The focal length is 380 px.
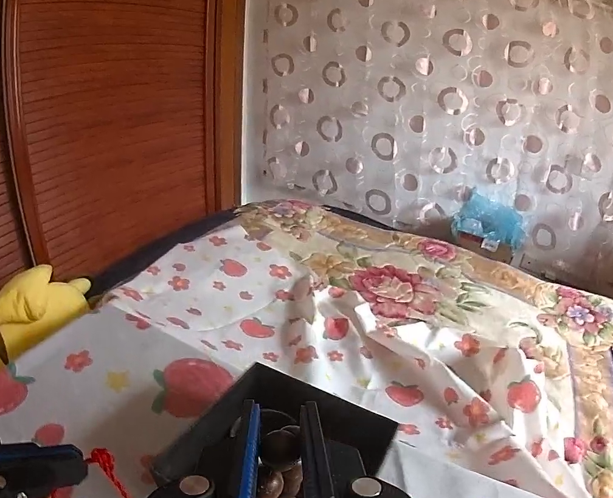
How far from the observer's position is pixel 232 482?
2.84 inches

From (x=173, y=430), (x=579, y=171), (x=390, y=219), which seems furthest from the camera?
(x=390, y=219)

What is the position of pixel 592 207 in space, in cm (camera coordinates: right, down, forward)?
(144.1, -29.4, 149.1)

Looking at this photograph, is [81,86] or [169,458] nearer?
[169,458]

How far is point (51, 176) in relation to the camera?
2.446ft

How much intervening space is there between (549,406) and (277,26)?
2182mm

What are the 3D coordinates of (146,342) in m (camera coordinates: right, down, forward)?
(-0.178, 0.100, 0.381)

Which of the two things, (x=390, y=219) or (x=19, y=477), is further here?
(x=390, y=219)

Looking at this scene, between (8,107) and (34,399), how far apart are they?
0.675 m

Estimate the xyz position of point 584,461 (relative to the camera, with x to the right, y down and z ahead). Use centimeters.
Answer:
(58.9, 39.1, 51.7)

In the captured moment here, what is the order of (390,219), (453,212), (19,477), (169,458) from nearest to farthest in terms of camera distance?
(19,477) < (169,458) < (453,212) < (390,219)

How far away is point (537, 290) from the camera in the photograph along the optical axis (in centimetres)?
108.7

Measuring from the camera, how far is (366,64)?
1.817 metres

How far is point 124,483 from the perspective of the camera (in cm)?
22.4

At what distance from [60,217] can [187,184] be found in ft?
1.619

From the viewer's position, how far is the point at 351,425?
0.847 feet

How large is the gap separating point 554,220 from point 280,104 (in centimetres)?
163.0

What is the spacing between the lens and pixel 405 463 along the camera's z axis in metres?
0.267

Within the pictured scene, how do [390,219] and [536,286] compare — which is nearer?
[536,286]

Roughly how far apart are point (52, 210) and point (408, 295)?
3.203 ft

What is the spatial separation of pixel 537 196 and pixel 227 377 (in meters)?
1.879

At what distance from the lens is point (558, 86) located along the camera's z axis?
1408 millimetres

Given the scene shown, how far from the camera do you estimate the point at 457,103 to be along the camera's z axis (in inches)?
66.79
